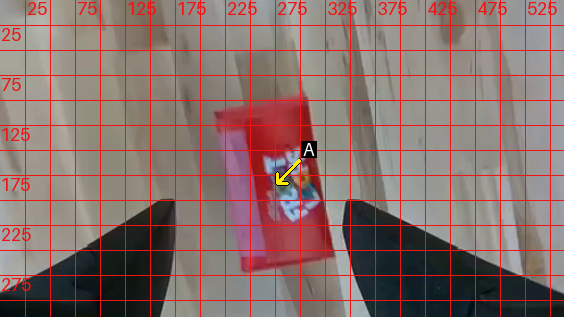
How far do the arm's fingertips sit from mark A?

49 mm

